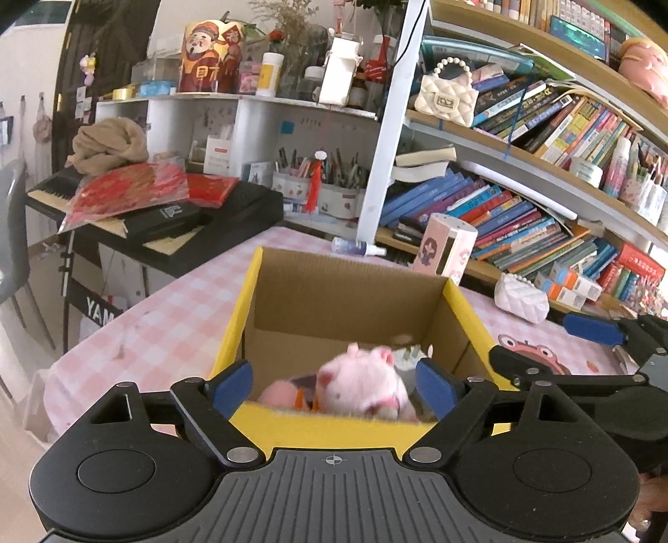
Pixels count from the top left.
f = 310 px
[request] Give a pixel on a small bottle, and its distance along the optical axis in cm.
[reply] column 359, row 245, 64.9 centimeters
[request] Give a pixel on a small white purse, and its distance along the optical axis in cm.
[reply] column 522, row 299, 55.2 centimeters
